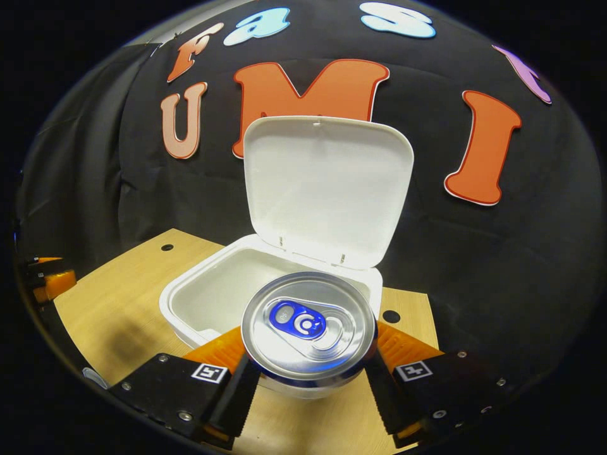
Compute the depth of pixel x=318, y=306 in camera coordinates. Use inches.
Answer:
3.8
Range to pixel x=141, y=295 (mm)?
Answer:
452
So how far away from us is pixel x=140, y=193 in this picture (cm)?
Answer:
63.9
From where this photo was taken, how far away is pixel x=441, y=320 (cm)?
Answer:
48.9
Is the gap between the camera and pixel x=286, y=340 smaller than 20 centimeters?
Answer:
yes
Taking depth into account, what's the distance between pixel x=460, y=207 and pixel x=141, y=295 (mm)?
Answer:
908
